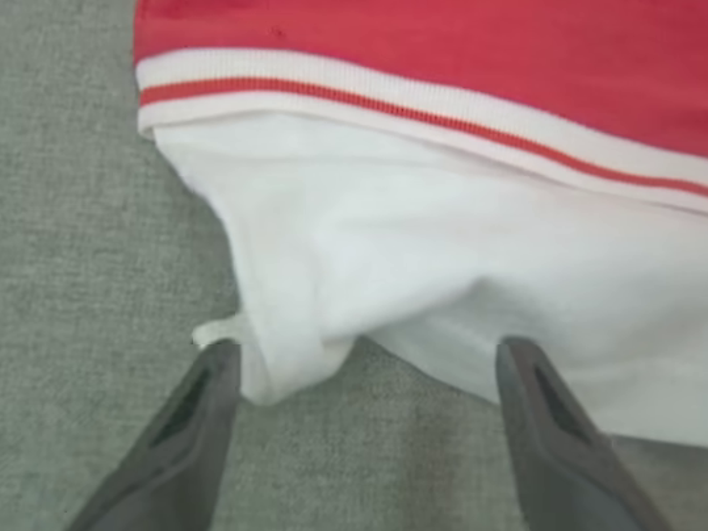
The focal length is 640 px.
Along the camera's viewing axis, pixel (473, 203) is 5 in out.
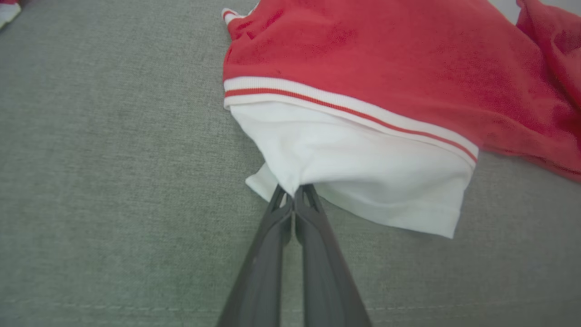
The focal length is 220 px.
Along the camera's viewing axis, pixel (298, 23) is 6 in out.
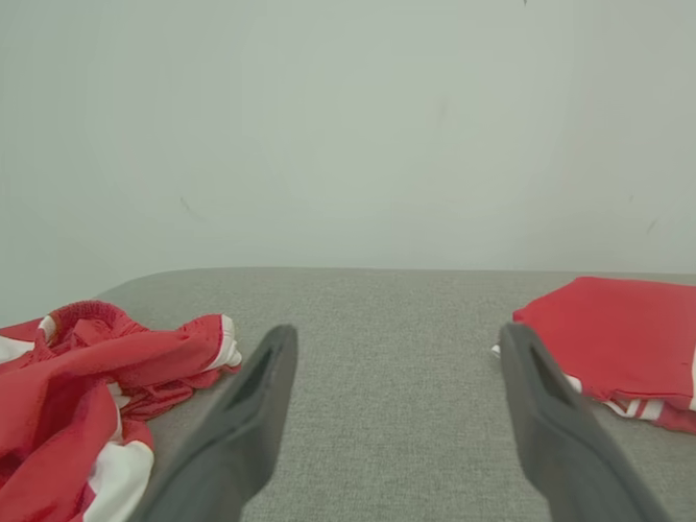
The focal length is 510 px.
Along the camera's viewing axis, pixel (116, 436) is 10 in out.
